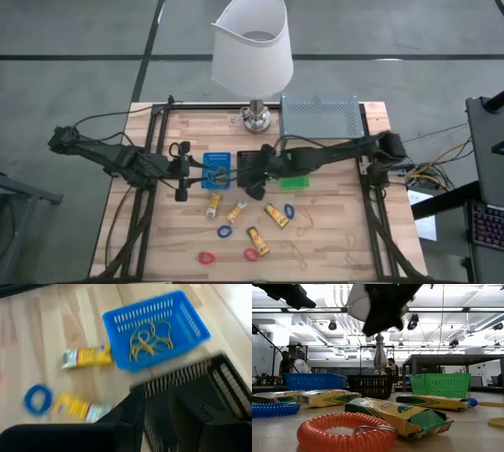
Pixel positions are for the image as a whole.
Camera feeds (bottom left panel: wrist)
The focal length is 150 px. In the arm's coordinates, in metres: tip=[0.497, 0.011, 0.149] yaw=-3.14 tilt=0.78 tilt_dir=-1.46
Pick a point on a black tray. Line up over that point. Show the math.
Black tray: pixel (216, 391)
Where the gripper would land: (161, 415)
Error right in the image ≈ 0.094 m
Error up in the image ≈ 0.039 m
Image right, in the arm's axes = (cos(yaw), sin(yaw)) = (cos(-3.14), sin(-3.14)) = (-1.000, -0.002)
Image up, in the arm's axes = (-sin(yaw), cos(yaw)) = (0.002, -1.000)
Move = error right · image right + error up · image up = 0.094 · (-1.000, -0.002) + 0.039 · (0.002, -1.000) = (-0.094, -0.039) m
Target = tip + move = (0.497, 0.011) + (-0.094, -0.039) = (0.403, -0.028) m
Distance to move = √((-0.094)² + (-0.039)²) = 0.102 m
Lined up already (within 0.02 m)? 0.102 ≥ 0.02, so no
